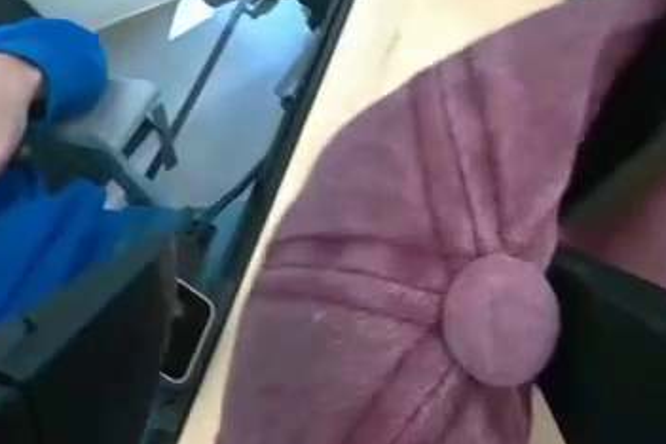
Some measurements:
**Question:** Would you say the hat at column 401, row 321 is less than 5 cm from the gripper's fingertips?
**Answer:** Yes.

